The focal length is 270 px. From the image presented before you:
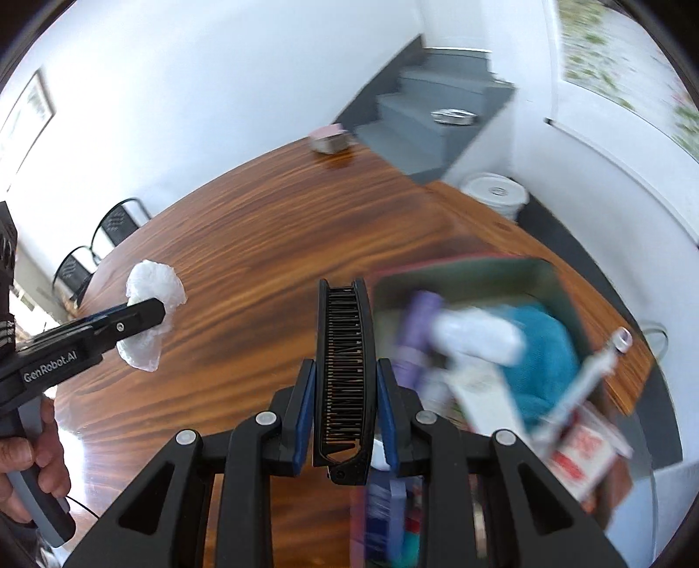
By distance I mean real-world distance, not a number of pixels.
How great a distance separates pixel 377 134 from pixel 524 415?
1795 millimetres

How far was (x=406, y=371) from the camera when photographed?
0.638 feet

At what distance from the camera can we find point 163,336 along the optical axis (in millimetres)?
157

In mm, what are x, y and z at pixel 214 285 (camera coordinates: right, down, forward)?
(-195, -19, 370)

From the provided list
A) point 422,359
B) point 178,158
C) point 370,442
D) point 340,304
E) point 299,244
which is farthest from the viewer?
point 178,158

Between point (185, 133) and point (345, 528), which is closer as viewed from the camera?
point (345, 528)

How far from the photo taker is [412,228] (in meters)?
0.334

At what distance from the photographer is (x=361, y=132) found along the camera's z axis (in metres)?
1.601

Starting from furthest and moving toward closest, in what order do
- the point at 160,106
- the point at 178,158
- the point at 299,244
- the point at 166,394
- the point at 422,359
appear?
the point at 178,158 > the point at 160,106 > the point at 299,244 > the point at 166,394 > the point at 422,359

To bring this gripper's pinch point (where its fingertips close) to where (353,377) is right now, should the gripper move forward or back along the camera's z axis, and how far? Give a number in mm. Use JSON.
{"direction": "back", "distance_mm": 20}

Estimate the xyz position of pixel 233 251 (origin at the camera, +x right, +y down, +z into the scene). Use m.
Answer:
(-0.181, -0.076, 0.408)

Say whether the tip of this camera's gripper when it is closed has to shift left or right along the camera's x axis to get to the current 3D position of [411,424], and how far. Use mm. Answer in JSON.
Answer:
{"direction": "right", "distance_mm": 20}

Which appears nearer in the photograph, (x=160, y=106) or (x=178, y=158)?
(x=160, y=106)

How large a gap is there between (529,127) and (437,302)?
124.2 cm

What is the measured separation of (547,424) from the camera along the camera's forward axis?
0.120 m

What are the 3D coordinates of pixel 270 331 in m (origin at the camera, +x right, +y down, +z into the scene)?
(-0.083, 0.037, 0.291)

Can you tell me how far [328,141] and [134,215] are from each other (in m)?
1.976

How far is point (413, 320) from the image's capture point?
8.61 inches

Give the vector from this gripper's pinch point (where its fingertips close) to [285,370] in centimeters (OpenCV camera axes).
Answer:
(-6.0, 3.5, 12.7)

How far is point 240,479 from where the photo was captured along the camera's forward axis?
5.2 centimetres

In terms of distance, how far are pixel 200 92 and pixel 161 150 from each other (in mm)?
523

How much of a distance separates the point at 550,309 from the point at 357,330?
200 millimetres

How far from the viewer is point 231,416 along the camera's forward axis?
23.8cm

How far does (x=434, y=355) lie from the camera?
20.5 centimetres

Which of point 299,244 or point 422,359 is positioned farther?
point 299,244

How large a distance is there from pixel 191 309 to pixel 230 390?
0.164 meters

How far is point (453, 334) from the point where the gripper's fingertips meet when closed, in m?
0.085
